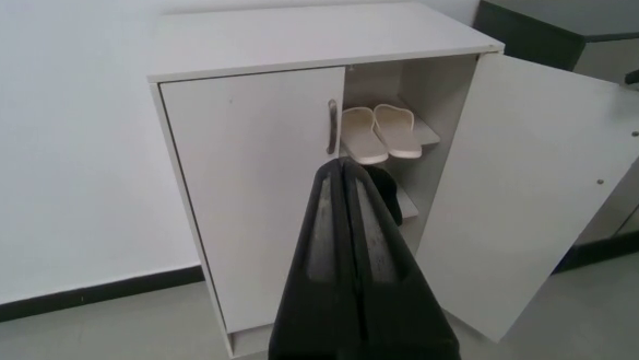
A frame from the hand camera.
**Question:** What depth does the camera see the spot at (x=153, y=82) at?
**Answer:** approximately 43.3 centimetres

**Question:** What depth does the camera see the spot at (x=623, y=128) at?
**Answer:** approximately 50.5 centimetres

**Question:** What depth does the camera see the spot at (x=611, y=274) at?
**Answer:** approximately 130.0 centimetres

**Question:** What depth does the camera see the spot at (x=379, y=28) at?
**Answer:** approximately 58.9 centimetres

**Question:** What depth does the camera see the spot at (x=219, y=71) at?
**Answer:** approximately 45.0 centimetres

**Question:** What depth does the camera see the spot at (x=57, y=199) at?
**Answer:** approximately 80.5 centimetres

